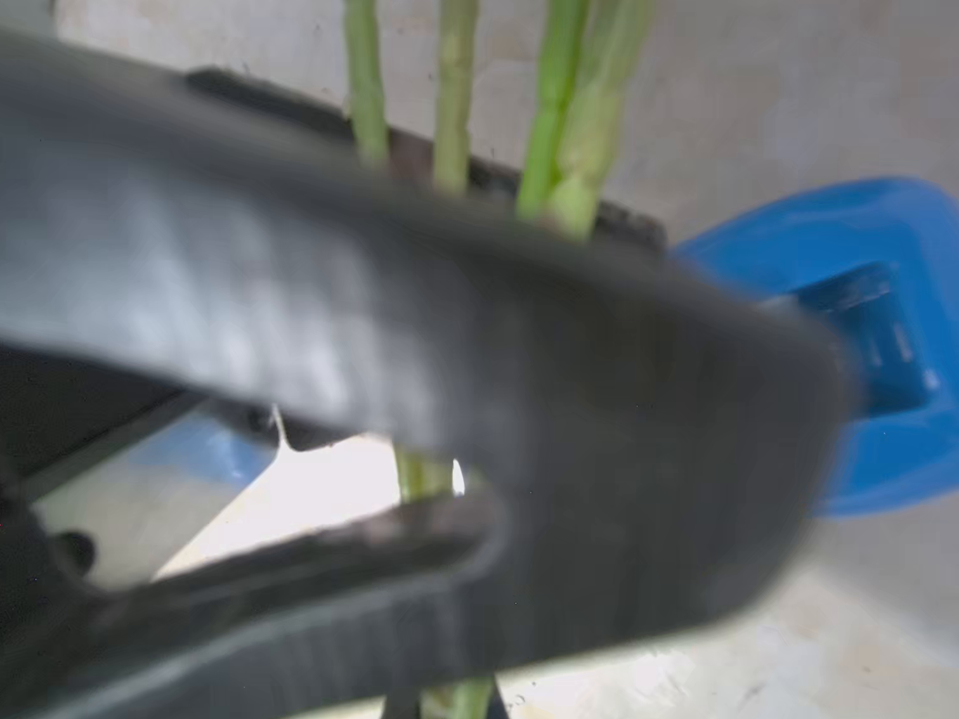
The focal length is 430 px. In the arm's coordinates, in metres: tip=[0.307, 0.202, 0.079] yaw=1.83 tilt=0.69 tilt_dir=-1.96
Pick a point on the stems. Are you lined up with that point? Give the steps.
Stems: at (456, 714)
Going straight down, the gripper lands at: (552, 532)
Error right in the image ≈ 0.016 m (measured parallel to the ground, though from here the point appears left of the landing spot)
Error up in the image ≈ 0.004 m
Image right, in the arm's axes = (cos(yaw), sin(yaw)) = (cos(1.83), sin(1.83)) = (-0.256, 0.967)
Image up, in the arm's axes = (-sin(yaw), cos(yaw)) = (-0.967, -0.256)
Move = error right * image right + error up * image up = 0.016 * (-0.256, 0.967) + 0.004 * (-0.967, -0.256) = (-0.008, 0.014) m
New position = tip + move = (0.307, 0.202) + (-0.008, 0.014) = (0.299, 0.216) m
Distance to move = sqrt((-0.008)^2 + 0.014^2) = 0.016 m
Lined up (within 0.02 m)? 0.016 < 0.02, so yes
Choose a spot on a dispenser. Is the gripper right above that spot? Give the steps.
Dispenser: at (930, 366)
Going straight down, the gripper lands at: (552, 532)
Error right in the image ≈ 0.076 m
Error up in the image ≈ 0.056 m
Image right, in the arm's axes = (cos(yaw), sin(yaw)) = (cos(1.83), sin(1.83)) = (-0.256, 0.967)
Image up, in the arm's axes = (-sin(yaw), cos(yaw)) = (-0.967, -0.256)
Move = error right * image right + error up * image up = 0.076 * (-0.256, 0.967) + 0.056 * (-0.967, -0.256) = (-0.074, 0.059) m
New position = tip + move = (0.307, 0.202) + (-0.074, 0.059) = (0.233, 0.261) m
Distance to move = sqrt((-0.074)^2 + 0.059^2) = 0.095 m
Lined up (within 0.02 m)? 0.095 >= 0.02, so no
